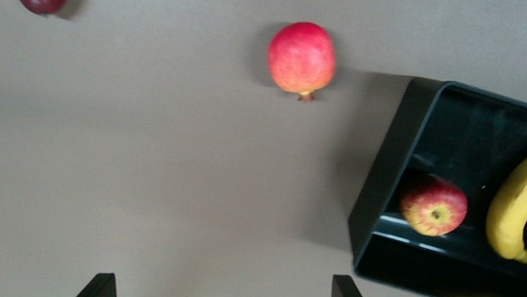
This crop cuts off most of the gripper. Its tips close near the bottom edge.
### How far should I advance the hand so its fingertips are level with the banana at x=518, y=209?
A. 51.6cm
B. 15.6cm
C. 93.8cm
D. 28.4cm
D

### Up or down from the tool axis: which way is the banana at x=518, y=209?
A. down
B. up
A

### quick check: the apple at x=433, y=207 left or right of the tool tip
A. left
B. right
B

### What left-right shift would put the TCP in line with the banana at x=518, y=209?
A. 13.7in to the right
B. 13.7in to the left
A

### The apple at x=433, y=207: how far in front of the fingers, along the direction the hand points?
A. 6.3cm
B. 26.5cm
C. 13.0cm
B

